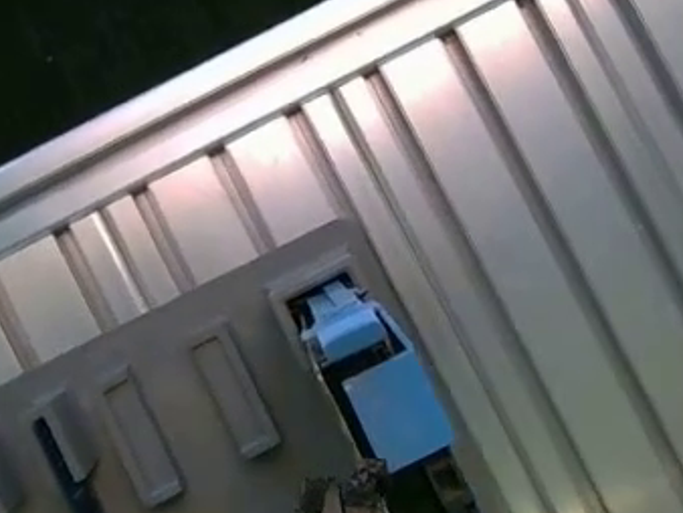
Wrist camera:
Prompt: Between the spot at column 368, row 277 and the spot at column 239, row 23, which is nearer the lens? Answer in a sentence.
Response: It looks like the spot at column 368, row 277 is nearer.

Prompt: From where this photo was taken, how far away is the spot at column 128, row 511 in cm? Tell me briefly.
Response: Approximately 35.7cm.

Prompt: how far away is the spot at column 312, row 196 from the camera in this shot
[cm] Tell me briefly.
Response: 36.5cm, roughly.

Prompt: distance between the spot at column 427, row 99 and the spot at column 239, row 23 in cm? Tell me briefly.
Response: roughly 81.7cm

